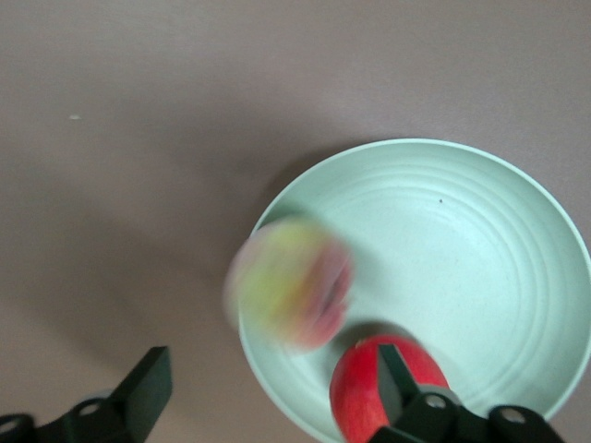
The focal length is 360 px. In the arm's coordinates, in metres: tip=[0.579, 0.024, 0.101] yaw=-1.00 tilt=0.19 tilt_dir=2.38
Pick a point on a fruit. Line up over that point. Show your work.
Fruit: pixel (288, 279)
Going straight down, the gripper lands at: (294, 309)
Error right in the image ≈ -0.004 m
Error up in the image ≈ 0.018 m
Image right, in the arm's axes = (cos(yaw), sin(yaw)) = (cos(-1.00), sin(-1.00)) = (0.540, -0.841)
Image up, in the arm's axes = (-sin(yaw), cos(yaw)) = (0.841, 0.540)
Move = error right × image right + error up × image up = -0.004 × (0.540, -0.841) + 0.018 × (0.841, 0.540) = (0.013, 0.013) m
Goal = tip + move = (0.579, 0.024) + (0.013, 0.013) = (0.592, 0.037) m
Length of the move = √(0.013² + 0.013²) = 0.018 m
Lined up before the move (within 0.02 m)? 0.018 < 0.02, so yes
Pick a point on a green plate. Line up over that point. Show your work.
Green plate: pixel (473, 260)
Going straight down, the gripper lands at: (294, 309)
Error right in the image ≈ 0.111 m
Error up in the image ≈ 0.021 m
Image right, in the arm's axes = (cos(yaw), sin(yaw)) = (cos(-1.00), sin(-1.00)) = (0.540, -0.841)
Image up, in the arm's axes = (-sin(yaw), cos(yaw)) = (0.841, 0.540)
Move = error right × image right + error up × image up = 0.111 × (0.540, -0.841) + 0.021 × (0.841, 0.540) = (0.078, -0.082) m
Goal = tip + move = (0.579, 0.024) + (0.078, -0.082) = (0.657, -0.058) m
Length of the move = √(0.078² + (-0.082)²) = 0.113 m
Lined up before the move (within 0.02 m)? 0.113 ≥ 0.02, so no
